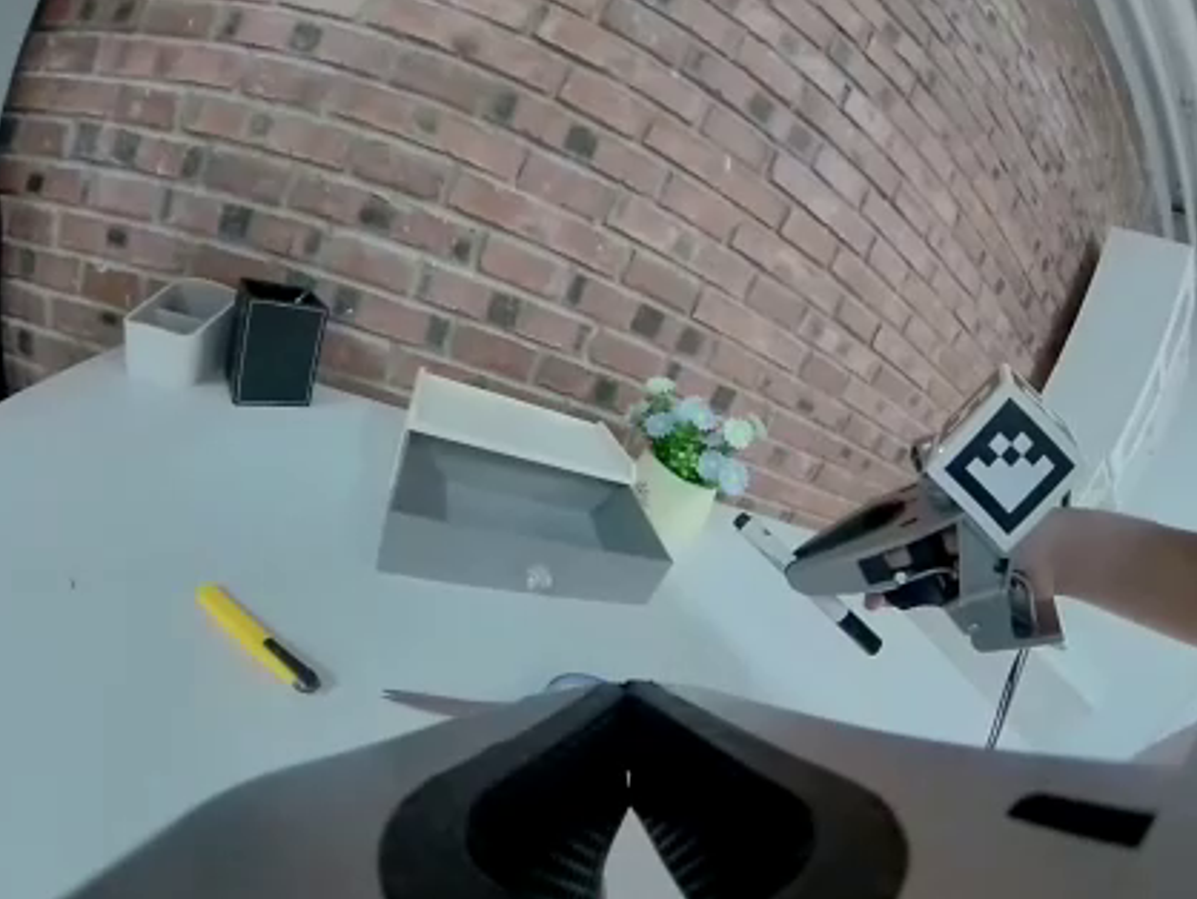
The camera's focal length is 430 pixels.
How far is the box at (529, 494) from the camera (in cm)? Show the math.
True span: about 25.5 cm
Endpoints: (393, 469), (649, 516)
Span in pixels = sqrt((649 - 393)^2 + (516 - 469)^2) = 260 px
Depth = focal length * true span / span in pixels = 430 * 25.5 / 260 = 42.2 cm
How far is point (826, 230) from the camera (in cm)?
60.5
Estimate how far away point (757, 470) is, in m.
0.790
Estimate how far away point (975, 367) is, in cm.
85.4
